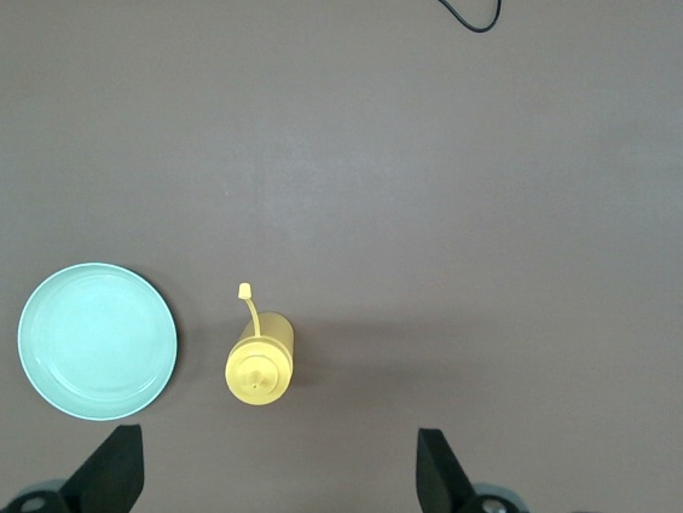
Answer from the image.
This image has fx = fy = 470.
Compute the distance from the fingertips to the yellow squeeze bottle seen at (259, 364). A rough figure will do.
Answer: The fingertips are 11 inches from the yellow squeeze bottle seen at (259, 364).
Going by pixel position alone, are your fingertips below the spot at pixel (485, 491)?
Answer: No.
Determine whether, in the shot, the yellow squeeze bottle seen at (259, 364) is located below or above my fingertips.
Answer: In the shot, the yellow squeeze bottle seen at (259, 364) is above the fingertips.
